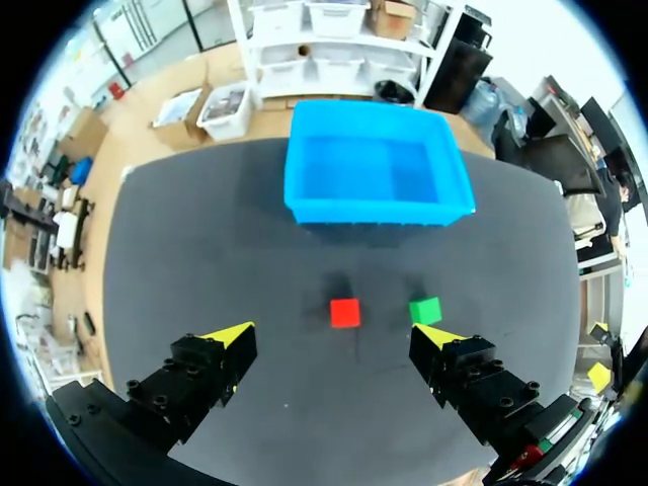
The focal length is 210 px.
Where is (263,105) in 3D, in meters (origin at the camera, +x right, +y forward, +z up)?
(-0.486, 1.199, 0.994)

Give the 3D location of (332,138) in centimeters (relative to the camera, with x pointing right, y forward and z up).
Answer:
(-0.1, 30.9, 17.4)

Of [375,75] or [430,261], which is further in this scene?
[375,75]

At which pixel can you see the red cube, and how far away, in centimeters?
(344, 313), 22.8 centimeters

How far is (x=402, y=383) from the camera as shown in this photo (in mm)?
236

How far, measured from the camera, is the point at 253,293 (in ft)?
0.83

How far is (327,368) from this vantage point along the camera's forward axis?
9.34 inches

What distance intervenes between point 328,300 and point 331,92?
1.39 m

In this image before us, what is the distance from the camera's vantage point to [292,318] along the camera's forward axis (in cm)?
24.9

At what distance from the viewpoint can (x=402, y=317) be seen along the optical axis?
25.7 centimetres

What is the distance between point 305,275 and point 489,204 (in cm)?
34.1

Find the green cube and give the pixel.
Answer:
[425, 310]

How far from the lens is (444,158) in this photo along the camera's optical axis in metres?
0.27

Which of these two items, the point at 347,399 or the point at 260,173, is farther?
the point at 260,173

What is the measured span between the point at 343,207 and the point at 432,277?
0.529 feet

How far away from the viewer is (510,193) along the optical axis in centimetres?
31.9

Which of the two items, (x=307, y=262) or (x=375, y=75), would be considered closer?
(x=307, y=262)

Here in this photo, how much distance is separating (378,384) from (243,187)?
1.089 feet

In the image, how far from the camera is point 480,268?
27.8cm
